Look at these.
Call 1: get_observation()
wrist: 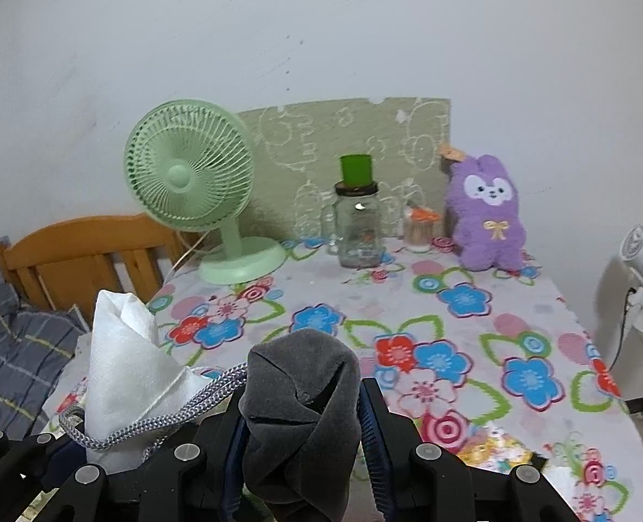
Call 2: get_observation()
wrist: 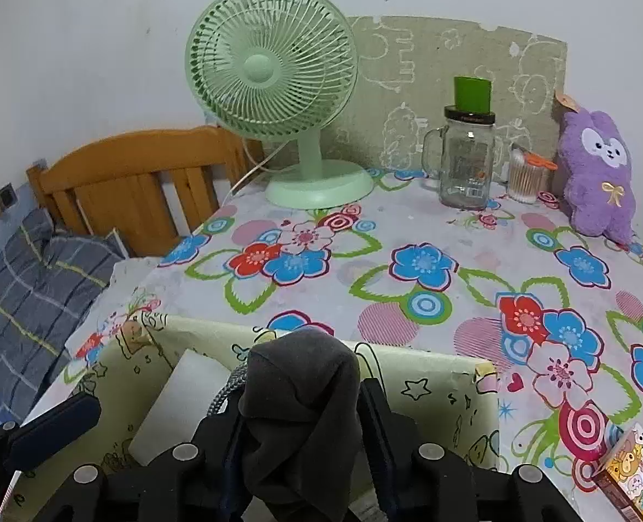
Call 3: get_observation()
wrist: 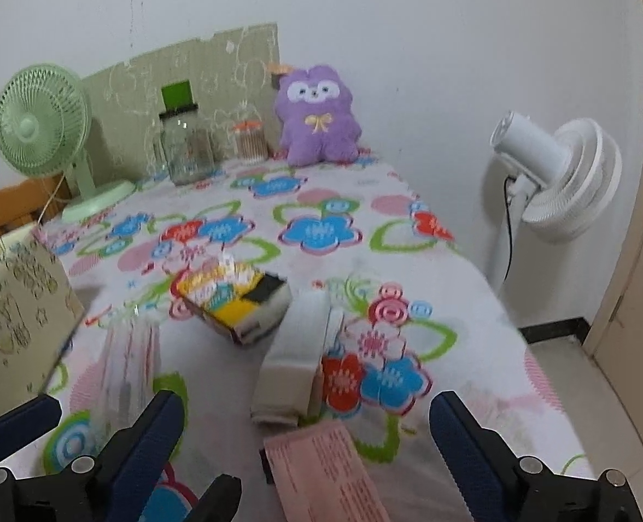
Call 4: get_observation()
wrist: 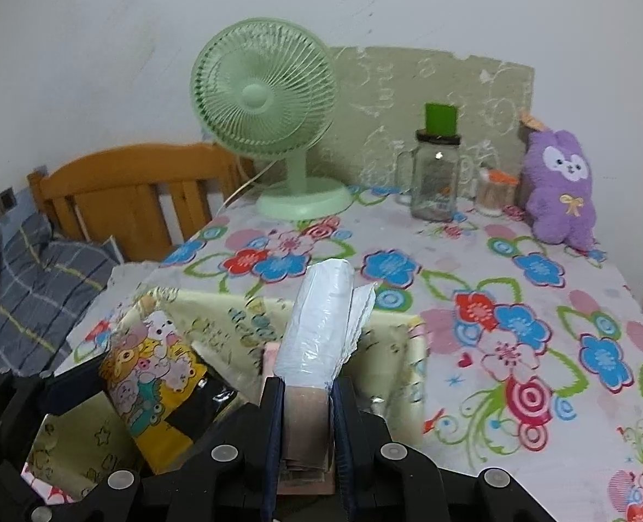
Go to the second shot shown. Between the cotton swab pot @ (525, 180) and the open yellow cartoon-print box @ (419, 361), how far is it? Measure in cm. approx 45.8 cm
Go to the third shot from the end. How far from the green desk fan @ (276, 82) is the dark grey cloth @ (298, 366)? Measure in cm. The distance is about 35.8 cm.
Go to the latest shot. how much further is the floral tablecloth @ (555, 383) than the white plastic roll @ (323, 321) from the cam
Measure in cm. Estimated 11.7 cm.
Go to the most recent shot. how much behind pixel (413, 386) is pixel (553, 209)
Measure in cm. The gap is 29.6 cm.
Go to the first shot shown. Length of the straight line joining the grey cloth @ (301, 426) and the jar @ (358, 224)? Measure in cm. Looks like 47.9 cm.
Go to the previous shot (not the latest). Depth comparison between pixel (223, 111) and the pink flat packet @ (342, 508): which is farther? Pixel (223, 111) is further.
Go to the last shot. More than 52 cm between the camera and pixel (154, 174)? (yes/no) Yes.
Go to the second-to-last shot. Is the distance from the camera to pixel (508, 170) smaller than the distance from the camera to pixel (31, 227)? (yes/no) No.
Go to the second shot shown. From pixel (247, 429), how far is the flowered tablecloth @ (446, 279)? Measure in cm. They're about 28.9 cm apart.
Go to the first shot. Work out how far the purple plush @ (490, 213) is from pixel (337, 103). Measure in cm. Just about 34.3 cm.
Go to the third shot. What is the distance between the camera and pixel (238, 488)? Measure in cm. Approximately 9.1 cm.
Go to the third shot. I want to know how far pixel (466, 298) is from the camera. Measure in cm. About 22.9 cm from the camera.
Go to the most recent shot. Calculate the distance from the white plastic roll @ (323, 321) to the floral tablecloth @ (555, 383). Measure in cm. Approximately 26.4 cm.
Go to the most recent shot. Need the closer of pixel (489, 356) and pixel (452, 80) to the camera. Pixel (489, 356) is closer.
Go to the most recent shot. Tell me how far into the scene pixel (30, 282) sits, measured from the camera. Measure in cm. About 73.1 cm from the camera.
